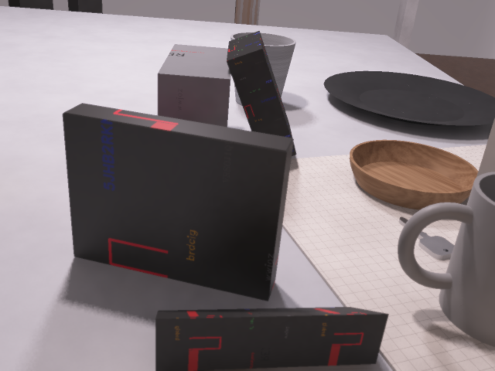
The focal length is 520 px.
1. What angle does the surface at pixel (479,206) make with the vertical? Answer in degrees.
0 deg
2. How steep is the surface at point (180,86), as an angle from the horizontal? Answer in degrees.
90 deg
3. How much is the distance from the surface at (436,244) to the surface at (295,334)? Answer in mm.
178 millimetres
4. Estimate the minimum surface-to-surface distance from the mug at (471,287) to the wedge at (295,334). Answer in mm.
37 millimetres
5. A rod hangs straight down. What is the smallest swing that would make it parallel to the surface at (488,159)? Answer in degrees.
0 deg
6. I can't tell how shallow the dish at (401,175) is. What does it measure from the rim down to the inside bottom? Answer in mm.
20 millimetres
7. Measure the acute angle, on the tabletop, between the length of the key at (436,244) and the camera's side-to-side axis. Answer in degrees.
66 deg
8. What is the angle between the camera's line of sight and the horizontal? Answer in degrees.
26 deg
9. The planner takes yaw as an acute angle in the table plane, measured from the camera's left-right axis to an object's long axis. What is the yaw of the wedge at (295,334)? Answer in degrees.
7 deg
